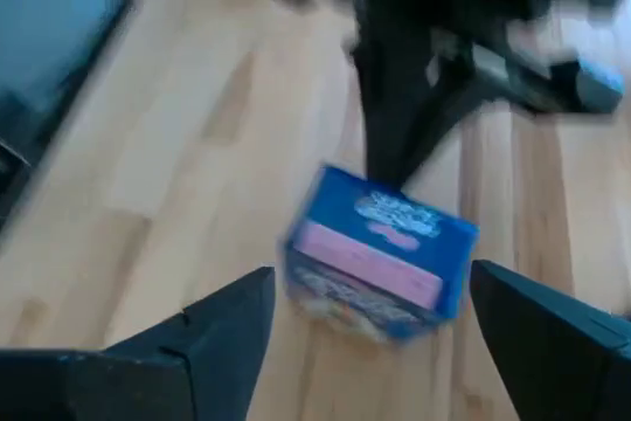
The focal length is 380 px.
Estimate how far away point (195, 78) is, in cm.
32.7
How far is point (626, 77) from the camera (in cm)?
36.6
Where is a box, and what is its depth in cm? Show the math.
Pixel: (379, 250)
Endpoints: (292, 227), (458, 298)
Size in the image = √((458 − 292)² + (298 − 227)²) = 181 px
True size ≈ 6.9 cm
Distance from the camera = focal length × true size ÷ size in the image = 380 × 6.9 ÷ 181 = 14.5 cm
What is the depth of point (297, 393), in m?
0.235
